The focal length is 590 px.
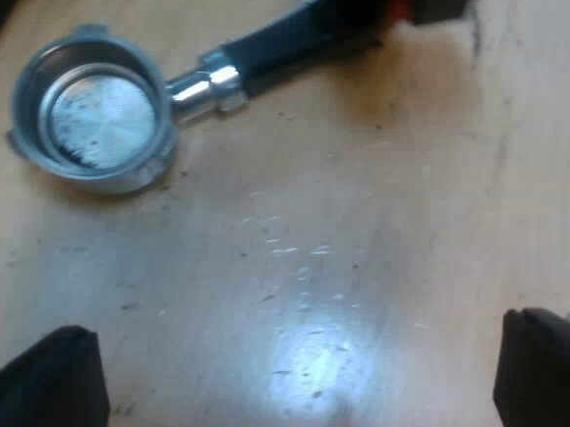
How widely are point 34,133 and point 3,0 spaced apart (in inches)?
3.13

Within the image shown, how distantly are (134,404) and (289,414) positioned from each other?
6.0 cm

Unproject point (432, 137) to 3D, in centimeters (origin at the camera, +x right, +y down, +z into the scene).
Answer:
(6.9, -3.5, 27.9)

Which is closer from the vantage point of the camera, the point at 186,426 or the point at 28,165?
the point at 186,426

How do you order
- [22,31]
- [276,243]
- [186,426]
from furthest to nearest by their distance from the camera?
[22,31]
[276,243]
[186,426]

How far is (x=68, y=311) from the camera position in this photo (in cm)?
24.1

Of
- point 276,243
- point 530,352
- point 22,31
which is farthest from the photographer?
point 22,31

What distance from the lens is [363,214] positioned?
0.865ft

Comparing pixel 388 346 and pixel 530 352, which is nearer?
pixel 530 352

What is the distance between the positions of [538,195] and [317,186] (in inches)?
3.93

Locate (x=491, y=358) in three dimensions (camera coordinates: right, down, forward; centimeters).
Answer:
(8.5, 6.0, 24.6)

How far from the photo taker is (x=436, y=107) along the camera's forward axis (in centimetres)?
28.5

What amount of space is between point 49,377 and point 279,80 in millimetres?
205

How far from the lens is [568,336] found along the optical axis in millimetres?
101

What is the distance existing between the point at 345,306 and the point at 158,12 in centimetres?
16.8

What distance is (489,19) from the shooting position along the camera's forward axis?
0.304m

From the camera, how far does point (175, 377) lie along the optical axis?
23.5cm

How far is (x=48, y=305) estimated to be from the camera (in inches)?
9.50

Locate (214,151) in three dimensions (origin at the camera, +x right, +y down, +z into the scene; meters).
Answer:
(-0.032, -0.028, 0.270)

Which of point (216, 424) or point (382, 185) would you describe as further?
point (382, 185)

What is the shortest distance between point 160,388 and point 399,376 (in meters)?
0.095

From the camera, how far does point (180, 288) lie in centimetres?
24.7

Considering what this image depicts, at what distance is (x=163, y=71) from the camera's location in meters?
0.282
